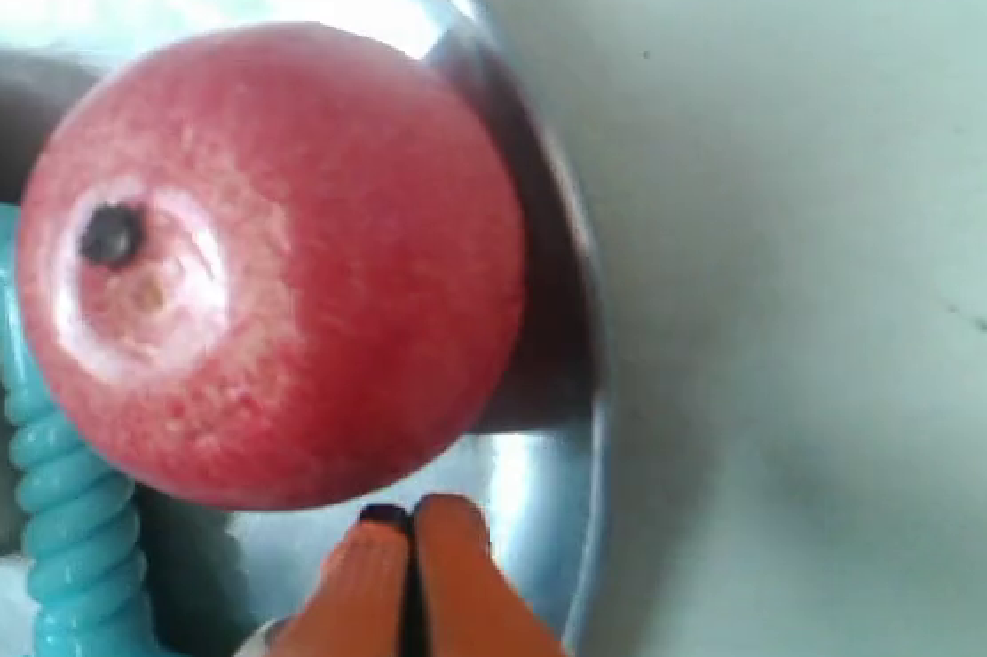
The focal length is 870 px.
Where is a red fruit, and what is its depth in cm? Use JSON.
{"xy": [286, 318], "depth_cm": 10.8}
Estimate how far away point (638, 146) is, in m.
0.16
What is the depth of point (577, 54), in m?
0.16
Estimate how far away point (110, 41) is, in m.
0.20
